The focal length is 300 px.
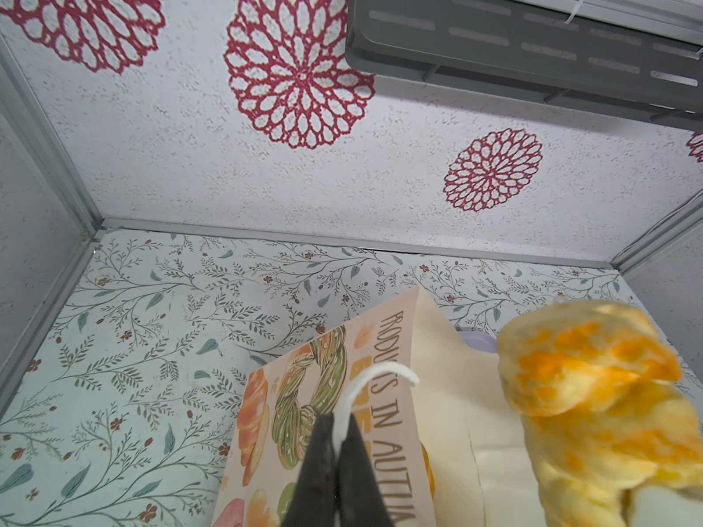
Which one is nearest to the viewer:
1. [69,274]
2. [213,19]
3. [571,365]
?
[571,365]

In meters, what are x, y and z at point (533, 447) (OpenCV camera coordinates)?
(0.080, 0.077, 0.137)

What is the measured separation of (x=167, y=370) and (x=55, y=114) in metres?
0.390

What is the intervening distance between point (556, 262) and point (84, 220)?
991 mm

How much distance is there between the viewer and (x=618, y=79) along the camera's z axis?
0.360 meters

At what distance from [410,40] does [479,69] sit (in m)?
0.079

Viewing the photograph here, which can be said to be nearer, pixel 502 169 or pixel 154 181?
pixel 154 181

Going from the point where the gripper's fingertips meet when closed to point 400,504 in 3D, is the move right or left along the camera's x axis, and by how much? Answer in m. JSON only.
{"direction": "right", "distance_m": 0.029}

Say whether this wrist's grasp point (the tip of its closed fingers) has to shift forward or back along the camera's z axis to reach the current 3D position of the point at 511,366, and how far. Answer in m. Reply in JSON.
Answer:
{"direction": "forward", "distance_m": 0.038}

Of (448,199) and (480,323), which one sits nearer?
(480,323)

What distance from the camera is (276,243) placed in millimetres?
575

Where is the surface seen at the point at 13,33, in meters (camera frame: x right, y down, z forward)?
(-0.415, -0.266, 0.335)

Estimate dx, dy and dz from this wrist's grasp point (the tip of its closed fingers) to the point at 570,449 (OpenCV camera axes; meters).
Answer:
(0.093, 0.018, 0.029)

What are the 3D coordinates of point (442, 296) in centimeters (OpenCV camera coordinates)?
(17.3, 5.9, 58.5)

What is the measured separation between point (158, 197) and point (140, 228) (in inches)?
2.71

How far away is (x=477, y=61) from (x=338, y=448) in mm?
364

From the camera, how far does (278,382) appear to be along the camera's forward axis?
0.289 metres

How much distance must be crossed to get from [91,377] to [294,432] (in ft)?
1.112

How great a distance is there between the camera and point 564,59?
1.170ft

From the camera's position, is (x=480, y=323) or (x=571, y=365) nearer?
(x=571, y=365)

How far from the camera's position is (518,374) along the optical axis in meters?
0.129

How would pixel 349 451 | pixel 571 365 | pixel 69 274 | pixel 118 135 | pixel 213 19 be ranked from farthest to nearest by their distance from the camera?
pixel 69 274
pixel 118 135
pixel 213 19
pixel 571 365
pixel 349 451

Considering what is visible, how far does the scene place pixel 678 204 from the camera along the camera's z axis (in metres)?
0.667

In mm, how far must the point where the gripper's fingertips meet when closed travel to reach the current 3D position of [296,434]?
153

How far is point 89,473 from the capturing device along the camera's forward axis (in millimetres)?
322

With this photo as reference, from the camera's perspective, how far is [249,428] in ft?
0.975

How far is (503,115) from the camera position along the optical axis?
48.4 centimetres
